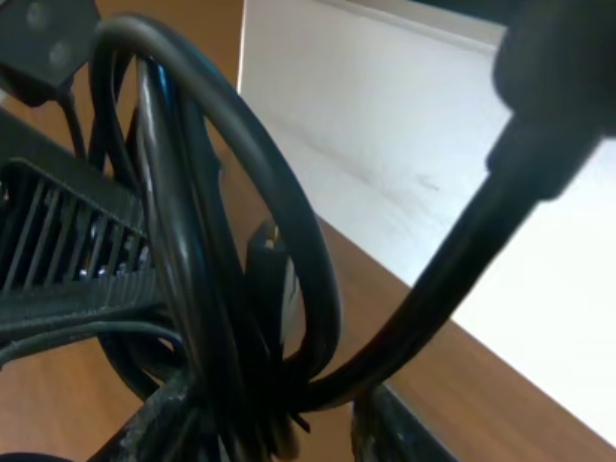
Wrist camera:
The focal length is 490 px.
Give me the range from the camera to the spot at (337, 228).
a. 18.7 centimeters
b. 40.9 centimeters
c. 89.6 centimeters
c
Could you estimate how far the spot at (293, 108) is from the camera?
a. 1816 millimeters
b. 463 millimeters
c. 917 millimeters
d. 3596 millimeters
c
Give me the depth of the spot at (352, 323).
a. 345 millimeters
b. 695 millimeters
b
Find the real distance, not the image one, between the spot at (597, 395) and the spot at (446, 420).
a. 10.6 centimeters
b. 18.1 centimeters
b
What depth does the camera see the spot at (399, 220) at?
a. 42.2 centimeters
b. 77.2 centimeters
b
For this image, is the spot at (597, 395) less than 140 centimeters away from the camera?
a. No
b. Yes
b
